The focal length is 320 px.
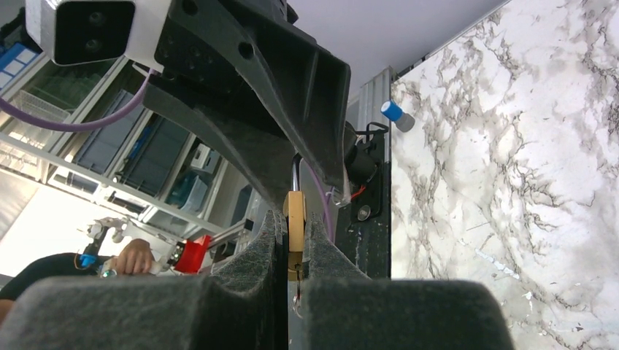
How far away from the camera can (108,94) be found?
2.11 metres

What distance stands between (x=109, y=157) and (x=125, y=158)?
0.301 ft

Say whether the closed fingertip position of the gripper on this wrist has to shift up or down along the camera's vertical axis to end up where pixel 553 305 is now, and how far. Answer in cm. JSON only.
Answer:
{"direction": "down", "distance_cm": 10.4}

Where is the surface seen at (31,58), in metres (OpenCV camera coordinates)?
(-1.686, -0.712, 1.885)

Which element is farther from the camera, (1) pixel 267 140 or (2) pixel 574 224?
(2) pixel 574 224

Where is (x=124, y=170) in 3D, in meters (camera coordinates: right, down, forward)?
(-1.142, -0.040, 1.923)

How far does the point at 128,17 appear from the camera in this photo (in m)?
0.17

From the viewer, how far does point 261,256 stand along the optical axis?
3.58 inches

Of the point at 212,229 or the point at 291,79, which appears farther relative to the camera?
the point at 212,229

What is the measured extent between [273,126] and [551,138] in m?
0.35

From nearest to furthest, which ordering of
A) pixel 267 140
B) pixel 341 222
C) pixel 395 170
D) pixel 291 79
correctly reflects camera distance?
pixel 291 79, pixel 267 140, pixel 395 170, pixel 341 222

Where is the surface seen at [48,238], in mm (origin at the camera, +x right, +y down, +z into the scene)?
(-1650, 389, 1965)

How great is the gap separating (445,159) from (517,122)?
10.7 centimetres

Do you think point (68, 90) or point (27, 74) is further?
point (68, 90)

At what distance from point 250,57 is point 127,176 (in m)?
2.05

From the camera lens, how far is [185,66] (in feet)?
0.61

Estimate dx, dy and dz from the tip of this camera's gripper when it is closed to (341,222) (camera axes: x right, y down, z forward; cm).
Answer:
(6.3, 6.9, 46.6)

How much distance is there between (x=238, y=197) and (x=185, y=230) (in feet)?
2.10

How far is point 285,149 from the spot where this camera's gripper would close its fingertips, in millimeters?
70

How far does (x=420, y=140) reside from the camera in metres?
0.55

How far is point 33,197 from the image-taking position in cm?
198.2

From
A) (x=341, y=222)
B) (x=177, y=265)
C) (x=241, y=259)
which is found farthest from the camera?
(x=177, y=265)

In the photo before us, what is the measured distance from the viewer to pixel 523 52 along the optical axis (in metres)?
0.46

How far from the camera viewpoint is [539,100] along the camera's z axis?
1.336 ft

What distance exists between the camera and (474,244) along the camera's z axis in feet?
1.27

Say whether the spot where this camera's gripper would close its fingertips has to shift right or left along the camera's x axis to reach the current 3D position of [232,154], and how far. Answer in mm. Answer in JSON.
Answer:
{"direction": "left", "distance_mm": 42}

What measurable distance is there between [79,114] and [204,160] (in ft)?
2.64
